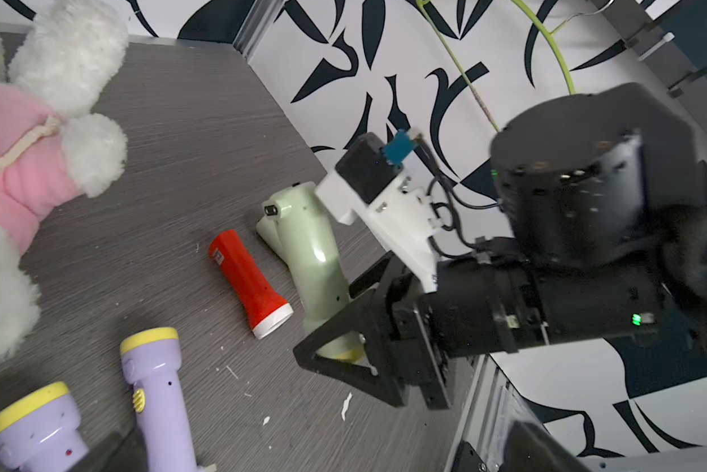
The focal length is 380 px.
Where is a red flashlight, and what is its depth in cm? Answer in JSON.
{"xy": [269, 309], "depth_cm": 40.8}
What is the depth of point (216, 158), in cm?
55.0
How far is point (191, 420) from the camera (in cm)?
34.2
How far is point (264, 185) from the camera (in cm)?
58.6
